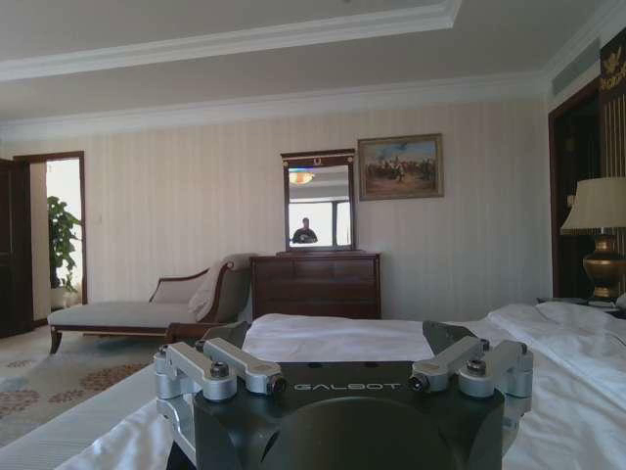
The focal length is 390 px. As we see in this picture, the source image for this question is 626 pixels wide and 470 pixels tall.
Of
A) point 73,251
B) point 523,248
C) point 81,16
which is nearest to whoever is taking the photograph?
point 81,16

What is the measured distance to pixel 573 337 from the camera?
1168 mm

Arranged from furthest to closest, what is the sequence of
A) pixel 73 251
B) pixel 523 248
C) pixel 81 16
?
pixel 73 251, pixel 523 248, pixel 81 16

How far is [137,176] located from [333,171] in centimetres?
213.2

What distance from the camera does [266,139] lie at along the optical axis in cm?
390.6

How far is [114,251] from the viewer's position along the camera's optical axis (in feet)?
13.762

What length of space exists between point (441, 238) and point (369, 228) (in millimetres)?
684

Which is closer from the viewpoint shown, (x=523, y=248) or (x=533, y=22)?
(x=533, y=22)

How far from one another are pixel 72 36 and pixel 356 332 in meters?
3.024

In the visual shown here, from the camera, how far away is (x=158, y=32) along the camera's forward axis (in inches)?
112.17

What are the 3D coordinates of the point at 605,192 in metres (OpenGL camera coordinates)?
(1.670, 0.272, -2.180)

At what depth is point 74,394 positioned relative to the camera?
259.1 centimetres

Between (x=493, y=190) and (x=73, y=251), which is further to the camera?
(x=73, y=251)

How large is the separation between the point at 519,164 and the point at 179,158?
3.362 m

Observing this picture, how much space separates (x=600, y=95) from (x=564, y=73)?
0.679m

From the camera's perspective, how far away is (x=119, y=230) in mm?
4185

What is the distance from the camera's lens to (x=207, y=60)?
3065 millimetres

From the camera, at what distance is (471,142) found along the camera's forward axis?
11.716 ft

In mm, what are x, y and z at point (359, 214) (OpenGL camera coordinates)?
(442, 244, -3754)

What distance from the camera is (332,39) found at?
2.824 metres

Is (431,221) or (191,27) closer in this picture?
(191,27)

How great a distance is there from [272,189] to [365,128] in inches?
43.07

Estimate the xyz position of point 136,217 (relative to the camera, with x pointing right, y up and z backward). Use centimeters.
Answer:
(-192.2, 23.9, -415.2)
